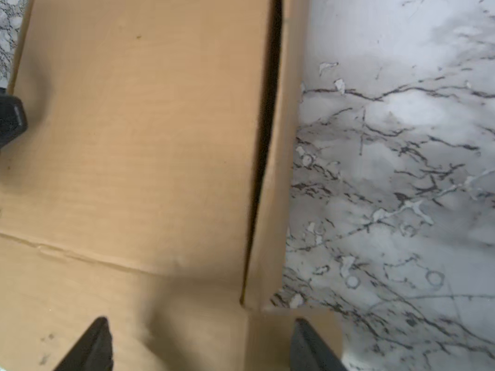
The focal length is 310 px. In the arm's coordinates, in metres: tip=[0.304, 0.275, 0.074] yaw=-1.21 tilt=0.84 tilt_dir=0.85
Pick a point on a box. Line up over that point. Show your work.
Box: pixel (136, 206)
Where the gripper would land: (203, 334)
Error right in the image ≈ -0.028 m
Error up in the image ≈ 0.038 m
Image right, in the arm's axes = (cos(yaw), sin(yaw)) = (cos(-1.21), sin(-1.21)) = (0.353, -0.936)
Image up, in the arm's axes = (-sin(yaw), cos(yaw)) = (0.936, 0.353)
Move = error right · image right + error up · image up = -0.028 · (0.353, -0.936) + 0.038 · (0.936, 0.353) = (0.026, 0.040) m
New position = tip + move = (0.304, 0.275) + (0.026, 0.040) = (0.330, 0.315) m
Length of the move = √(0.026² + 0.040²) = 0.048 m
Lined up to begin with (within 0.02 m)? 0.048 ≥ 0.02, so no
